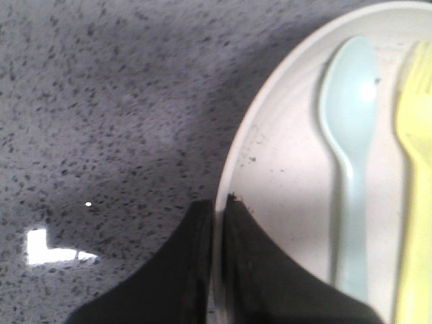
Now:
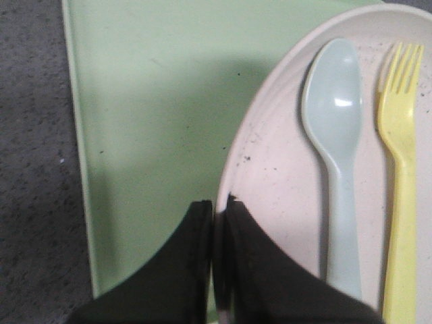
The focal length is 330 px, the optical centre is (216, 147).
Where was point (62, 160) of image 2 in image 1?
out of view
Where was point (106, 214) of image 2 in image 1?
out of view
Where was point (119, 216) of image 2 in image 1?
out of view
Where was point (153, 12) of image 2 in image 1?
out of view
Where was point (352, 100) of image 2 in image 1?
moved
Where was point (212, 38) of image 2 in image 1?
out of view
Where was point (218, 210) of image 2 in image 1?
on the gripper
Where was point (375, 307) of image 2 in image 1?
out of view
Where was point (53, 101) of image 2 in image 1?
out of view
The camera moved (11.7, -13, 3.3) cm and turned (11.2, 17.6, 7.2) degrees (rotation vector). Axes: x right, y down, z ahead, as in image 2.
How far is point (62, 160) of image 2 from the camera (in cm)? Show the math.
Same point in image 1: out of view, so can't triangulate
Depth ≈ 20.3 cm
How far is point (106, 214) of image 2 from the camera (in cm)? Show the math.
Same point in image 1: out of view, so can't triangulate
Depth ≈ 20.4 cm
